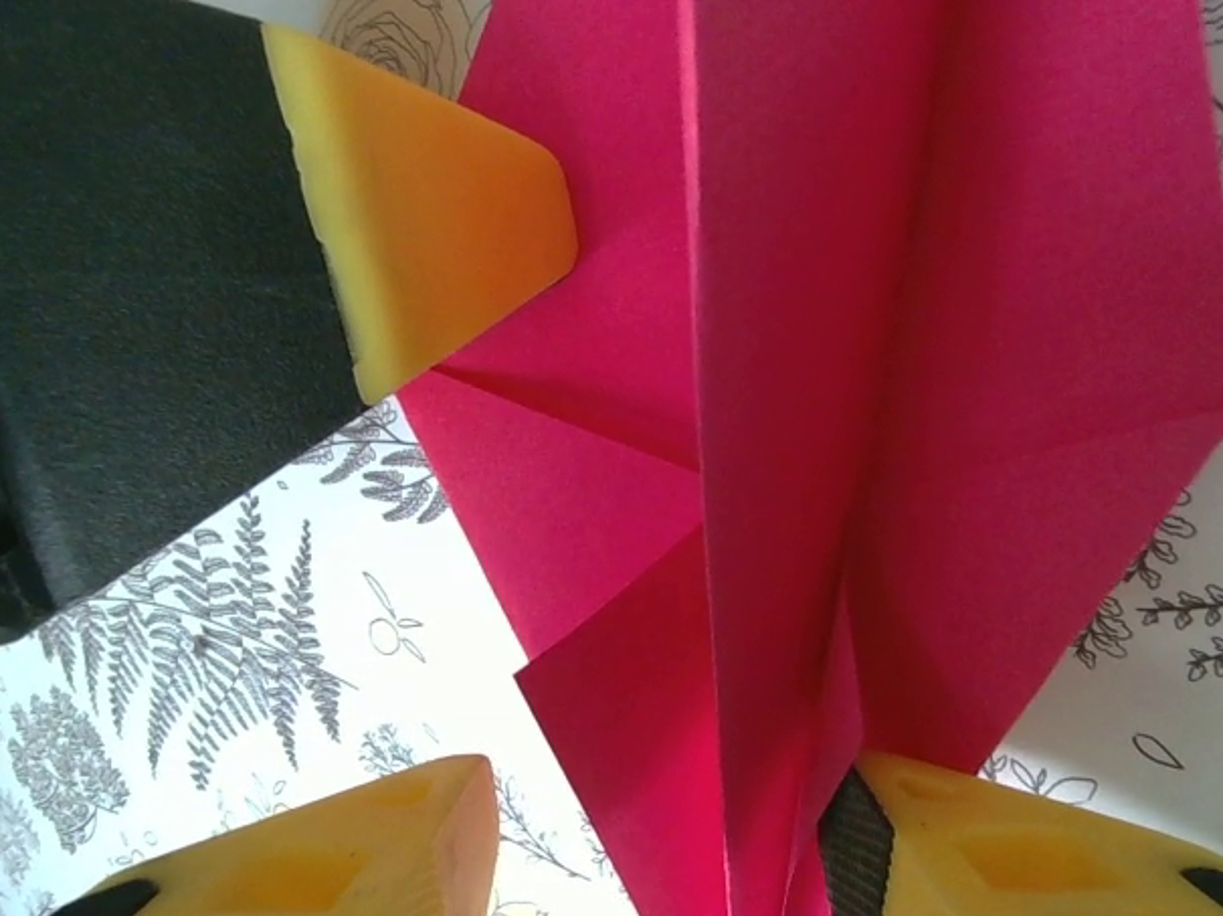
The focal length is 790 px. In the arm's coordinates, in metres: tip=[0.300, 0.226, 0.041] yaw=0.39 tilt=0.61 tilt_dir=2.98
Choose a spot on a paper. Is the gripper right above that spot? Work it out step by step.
Paper: pixel (900, 294)
Spot straight below the gripper: (693, 758)
Offset right in the image: about 0.022 m
Offset up in the image: about 0.057 m
Image right, in the arm's axes = (cos(yaw), sin(yaw)) = (cos(0.39), sin(0.39)) = (0.925, 0.380)
Image up, in the arm's axes = (-sin(yaw), cos(yaw)) = (-0.380, 0.925)
Move = offset right * image right + offset up * image up = 0.022 * (0.925, 0.380) + 0.057 * (-0.380, 0.925) = (-0.001, 0.061) m
New position = tip + move = (0.300, 0.226) + (-0.001, 0.061) = (0.299, 0.287) m
Distance to move = sqrt((-0.001)^2 + 0.061^2) = 0.061 m
Lined up (within 0.02 m)? 0.061 >= 0.02, so no
